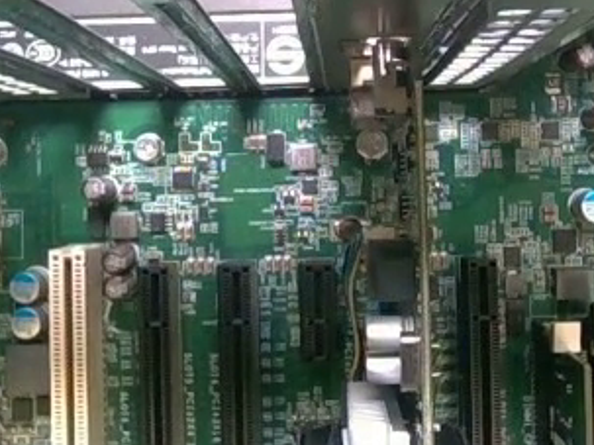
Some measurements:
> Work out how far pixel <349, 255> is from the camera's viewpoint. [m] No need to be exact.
0.20 m
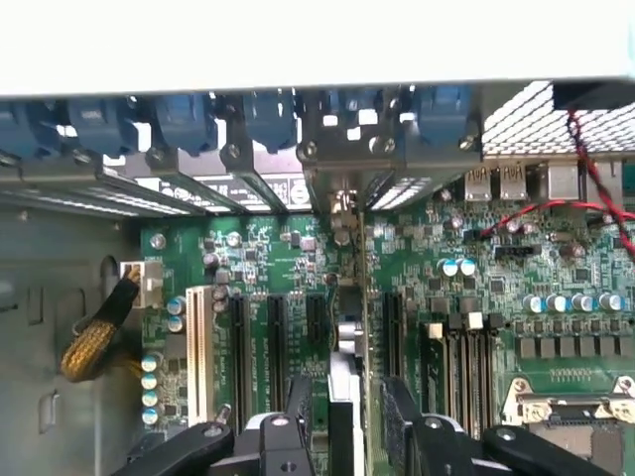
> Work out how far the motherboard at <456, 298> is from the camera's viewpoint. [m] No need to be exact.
0.21 m
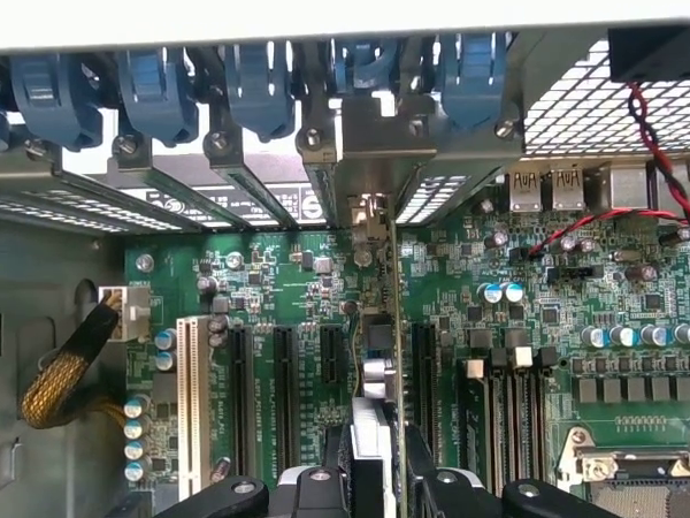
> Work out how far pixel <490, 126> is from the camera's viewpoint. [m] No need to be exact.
0.10 m
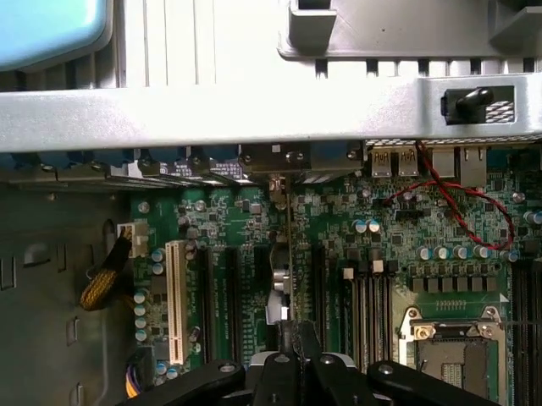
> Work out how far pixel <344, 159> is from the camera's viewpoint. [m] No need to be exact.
0.13 m
